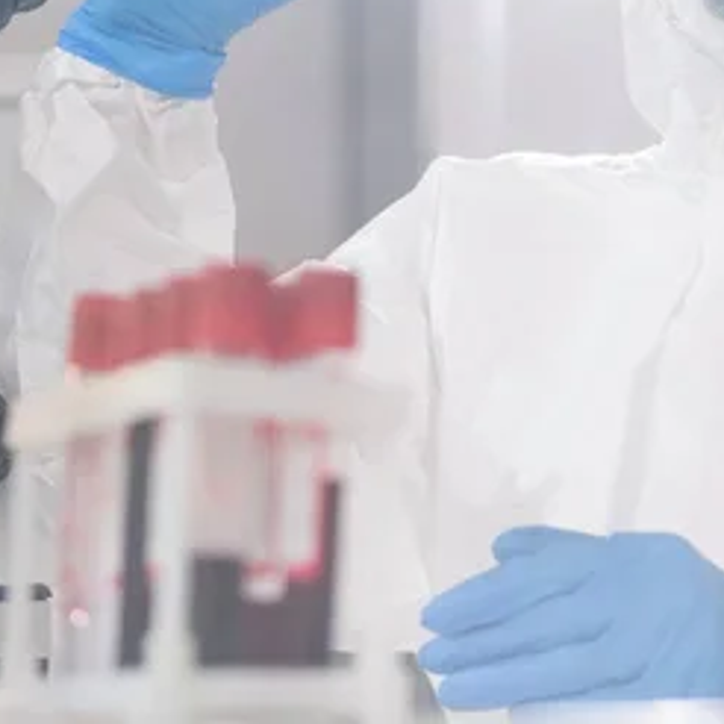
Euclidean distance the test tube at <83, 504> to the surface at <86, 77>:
41 centimeters
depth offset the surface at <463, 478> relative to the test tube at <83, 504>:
40 centimeters
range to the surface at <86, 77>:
129 centimeters
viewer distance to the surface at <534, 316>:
135 centimeters
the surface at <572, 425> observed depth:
130 centimeters
